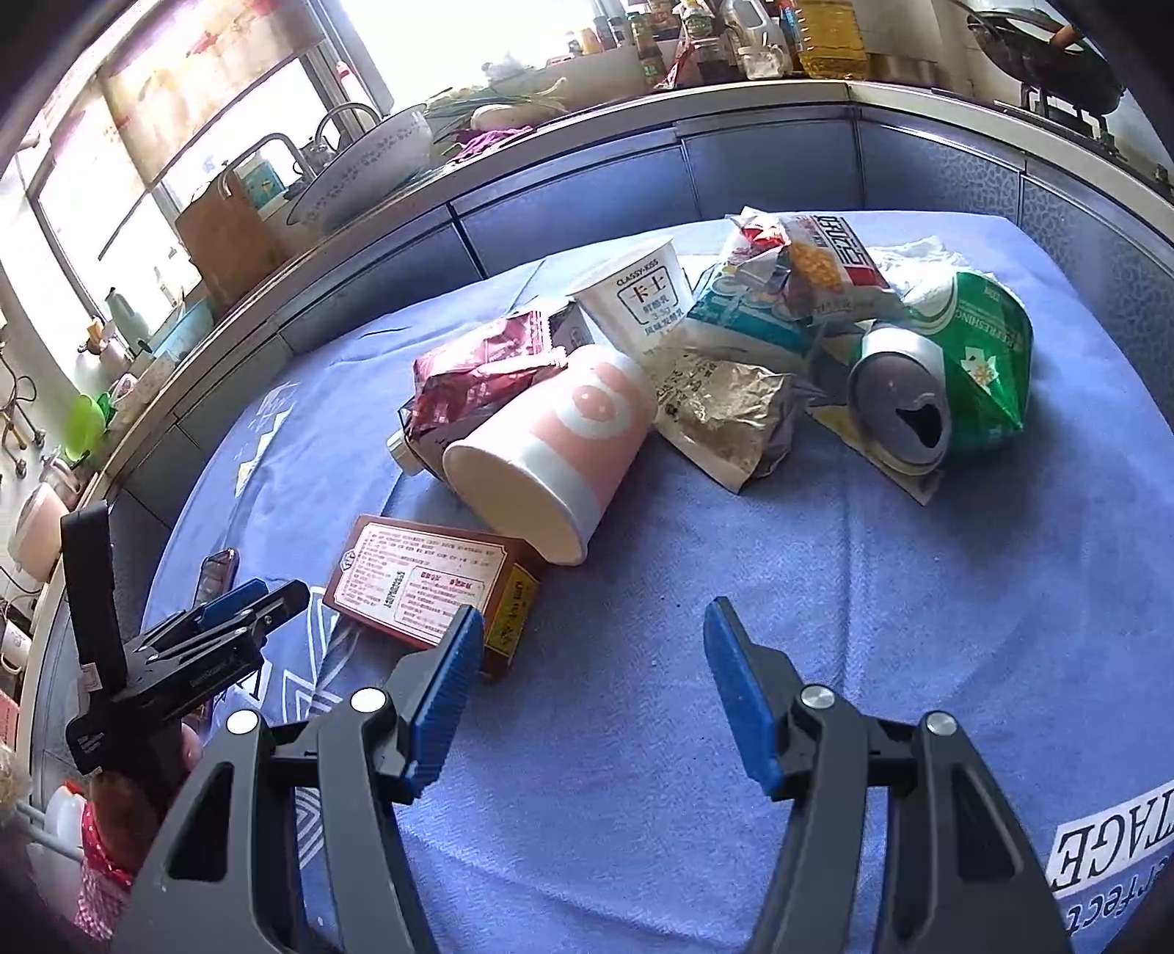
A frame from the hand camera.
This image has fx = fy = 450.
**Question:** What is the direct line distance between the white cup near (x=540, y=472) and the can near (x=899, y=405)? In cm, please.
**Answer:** 14.4

